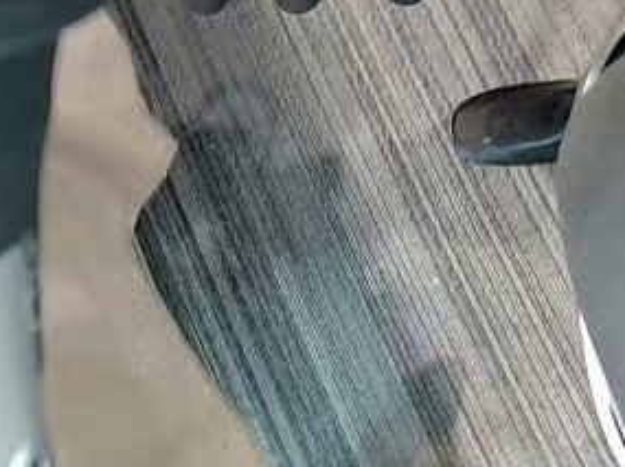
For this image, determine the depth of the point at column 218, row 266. 67.5 centimetres.
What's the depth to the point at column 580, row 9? 56.7 centimetres.
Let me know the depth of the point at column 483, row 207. 61.4 centimetres.
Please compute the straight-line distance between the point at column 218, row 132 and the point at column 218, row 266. 13.6 centimetres.
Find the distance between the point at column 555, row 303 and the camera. 61.8 centimetres.
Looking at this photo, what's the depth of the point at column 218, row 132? 65.7 centimetres.
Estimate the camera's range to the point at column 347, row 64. 62.5 centimetres.
